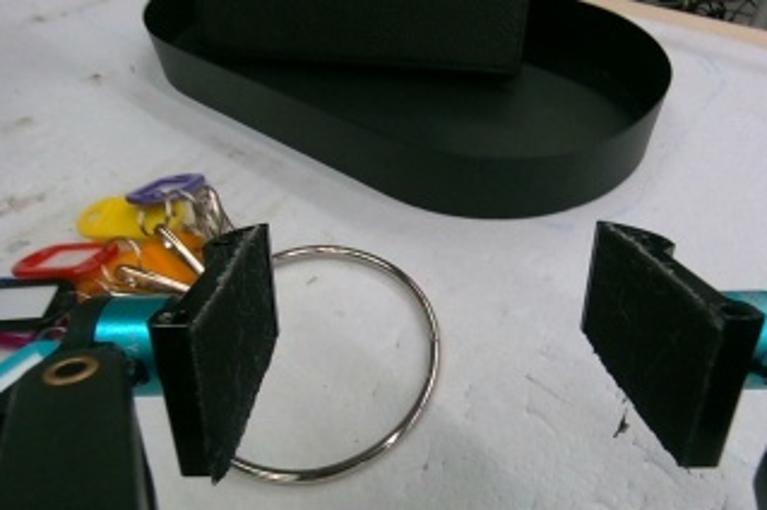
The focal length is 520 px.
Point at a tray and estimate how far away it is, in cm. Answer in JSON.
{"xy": [501, 162], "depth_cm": 18.7}
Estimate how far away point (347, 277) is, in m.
0.192
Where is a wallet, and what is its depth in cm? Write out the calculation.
Location: (441, 34)
Endpoints: (200, 37), (522, 37)
Apparent size = 522 - 200 = 322 px
Physical size ≈ 18.1 cm
Distance from the camera = focal length · physical size / apparent size = 520 · 18.1 / 322 = 29.2 cm
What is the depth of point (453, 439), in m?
0.149
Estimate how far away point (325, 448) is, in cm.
15.0
